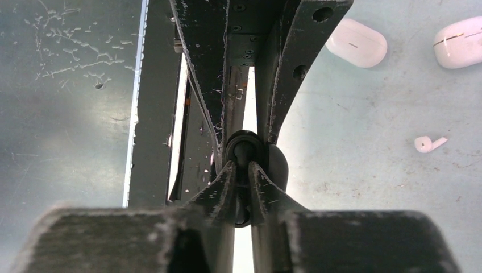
**Question:** If the gripper were moved to the right, would it end up farther from the tiny white plastic earbud?
(A) Yes (B) No
**Answer:** (B)

**Question:** From the camera's view, is my hand to the right of the white charging case at [457, 41]?
(A) No (B) Yes
**Answer:** (A)

**Question:** moving the gripper 0.099 m forward: do the fingertips end up past the white charging case at [457, 41]?
(A) No (B) Yes
**Answer:** (A)

**Question:** Considering only the image's vertical axis, to reach the white charging case at [457, 41], which way does the tiny white plastic earbud need to move?
(A) up (B) down
**Answer:** (A)

